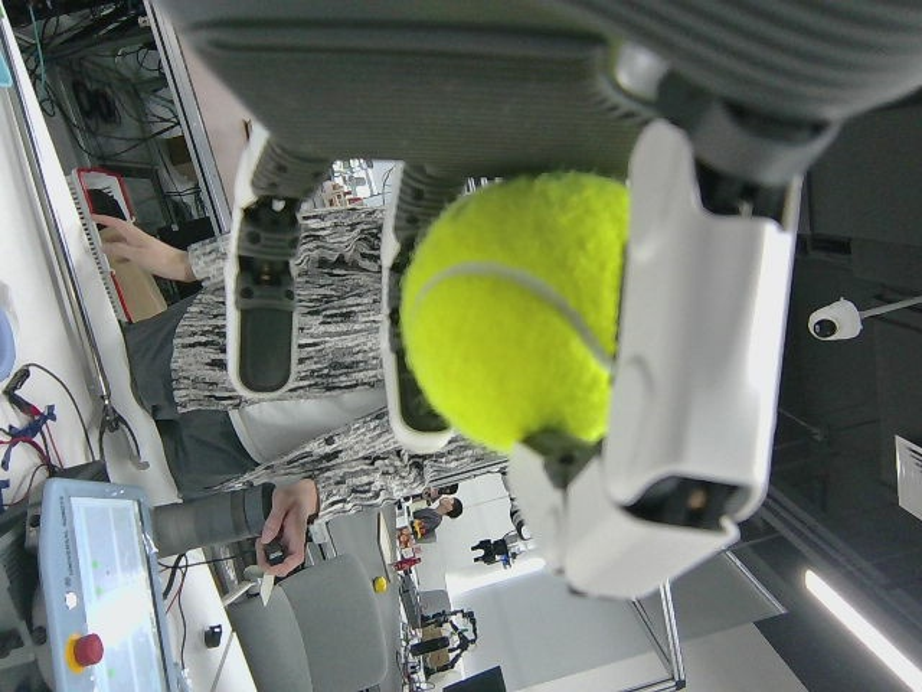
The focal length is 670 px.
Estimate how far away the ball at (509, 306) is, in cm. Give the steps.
True size ≈ 4.3 cm
Opposite edges: (495, 449), (523, 178)
Apparent size = √((523 − 495)² + (449 − 178)²) = 272 px
Distance from the camera = focal length × true size ÷ apparent size = 670 × 4.3 ÷ 272 = 10.6 cm
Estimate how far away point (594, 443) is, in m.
0.092
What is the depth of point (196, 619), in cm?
107.6
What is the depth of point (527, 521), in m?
0.097
